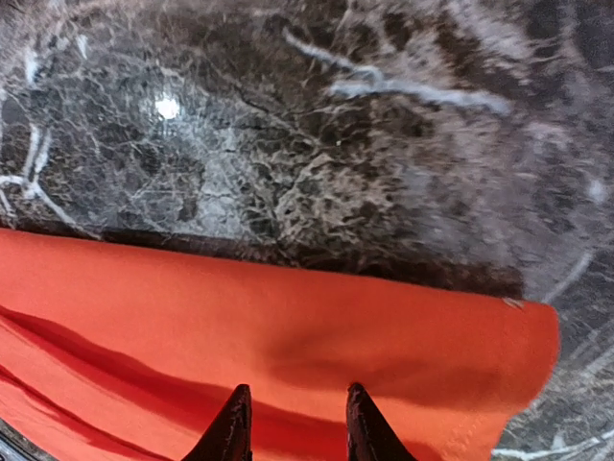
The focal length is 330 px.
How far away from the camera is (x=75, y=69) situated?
8.3 cm

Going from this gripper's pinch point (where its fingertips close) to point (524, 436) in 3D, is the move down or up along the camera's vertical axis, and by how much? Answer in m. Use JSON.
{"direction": "down", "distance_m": 0.042}

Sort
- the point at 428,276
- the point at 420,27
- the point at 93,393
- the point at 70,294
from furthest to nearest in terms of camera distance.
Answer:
the point at 93,393 > the point at 70,294 > the point at 428,276 > the point at 420,27

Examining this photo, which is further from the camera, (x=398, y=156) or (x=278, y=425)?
(x=278, y=425)

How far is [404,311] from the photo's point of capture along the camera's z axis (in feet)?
0.271

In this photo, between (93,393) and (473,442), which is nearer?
(473,442)

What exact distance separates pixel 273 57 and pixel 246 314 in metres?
0.071

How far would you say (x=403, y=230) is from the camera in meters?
0.085

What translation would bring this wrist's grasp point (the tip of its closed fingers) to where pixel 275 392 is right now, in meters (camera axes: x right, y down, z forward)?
(-0.008, 0.002, 0.007)

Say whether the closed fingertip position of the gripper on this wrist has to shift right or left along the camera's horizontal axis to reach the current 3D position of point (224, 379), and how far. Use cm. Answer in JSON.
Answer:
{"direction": "left", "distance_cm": 2.6}

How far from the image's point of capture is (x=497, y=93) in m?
0.068

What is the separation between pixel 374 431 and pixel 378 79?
0.276ft

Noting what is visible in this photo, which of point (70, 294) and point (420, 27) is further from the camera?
point (70, 294)

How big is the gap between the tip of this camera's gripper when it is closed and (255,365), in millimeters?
17

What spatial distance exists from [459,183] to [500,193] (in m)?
0.013

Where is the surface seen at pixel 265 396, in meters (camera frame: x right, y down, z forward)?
(-0.011, 0.057, 0.103)

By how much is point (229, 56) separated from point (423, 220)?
0.067 metres

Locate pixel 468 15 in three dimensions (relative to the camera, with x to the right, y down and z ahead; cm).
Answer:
(4.3, -5.4, 6.3)

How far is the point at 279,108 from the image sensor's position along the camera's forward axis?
0.260ft

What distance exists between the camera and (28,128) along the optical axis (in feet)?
0.307

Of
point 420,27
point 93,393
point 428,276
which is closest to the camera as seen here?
point 420,27

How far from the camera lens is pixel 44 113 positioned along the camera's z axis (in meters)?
0.090

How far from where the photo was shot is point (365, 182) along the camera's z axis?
8.2 centimetres

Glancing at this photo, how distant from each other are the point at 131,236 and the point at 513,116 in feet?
0.392

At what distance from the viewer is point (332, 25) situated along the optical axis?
7.0 centimetres

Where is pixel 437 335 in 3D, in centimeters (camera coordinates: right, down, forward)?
(3.8, 2.9, 8.1)

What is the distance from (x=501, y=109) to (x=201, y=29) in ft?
0.267
